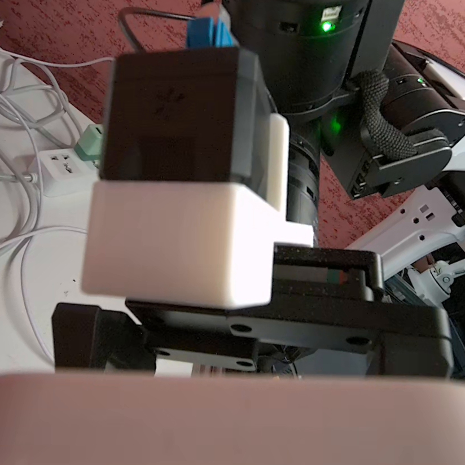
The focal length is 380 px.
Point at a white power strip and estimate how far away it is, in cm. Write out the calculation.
Position in the image: (69, 173)
Edges: (59, 149), (69, 193)
Apparent size = sqrt((69 - 59)^2 + (193 - 149)^2) = 45 px
Real size ≈ 5.8 cm
Depth = focal length * real size / apparent size = 380 * 5.8 / 45 = 49.0 cm
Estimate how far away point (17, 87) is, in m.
0.579
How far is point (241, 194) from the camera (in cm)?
7.0
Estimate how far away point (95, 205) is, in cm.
7.6
